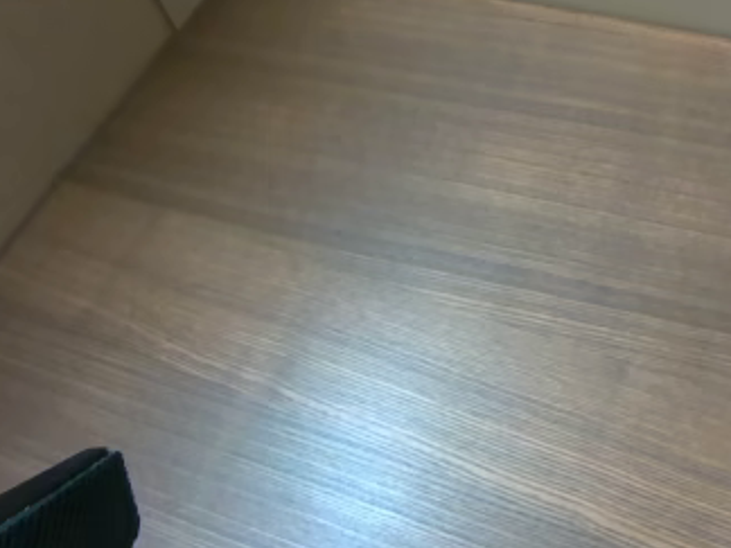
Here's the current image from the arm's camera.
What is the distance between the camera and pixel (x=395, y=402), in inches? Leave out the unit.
18
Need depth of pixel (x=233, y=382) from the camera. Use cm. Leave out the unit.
49
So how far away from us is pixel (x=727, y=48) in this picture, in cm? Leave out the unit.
51
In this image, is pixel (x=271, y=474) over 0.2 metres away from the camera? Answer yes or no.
Yes.
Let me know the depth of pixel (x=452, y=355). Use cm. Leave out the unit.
46
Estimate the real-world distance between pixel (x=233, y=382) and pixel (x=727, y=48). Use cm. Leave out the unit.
43
